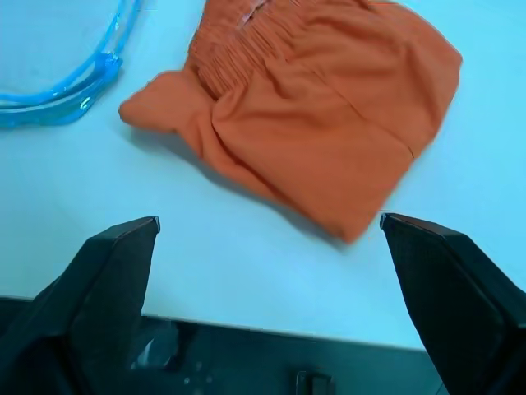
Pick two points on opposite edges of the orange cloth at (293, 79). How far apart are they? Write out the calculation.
True size ≈ 18.3 cm
Edges: (199, 28), (422, 150)
Apparent size = √((422 − 199)² + (150 − 28)²) = 254 px
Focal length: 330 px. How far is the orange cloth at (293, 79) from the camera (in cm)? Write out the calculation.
Depth = focal length × true size / apparent size = 330 × 18.3 / 254 = 23.8 cm
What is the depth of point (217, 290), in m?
0.201
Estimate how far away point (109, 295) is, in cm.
6.7
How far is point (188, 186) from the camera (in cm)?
22.5
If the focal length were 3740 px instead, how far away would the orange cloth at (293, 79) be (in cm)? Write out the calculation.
Depth = focal length × true size / apparent size = 3740 × 18.3 / 254 = 269.5 cm
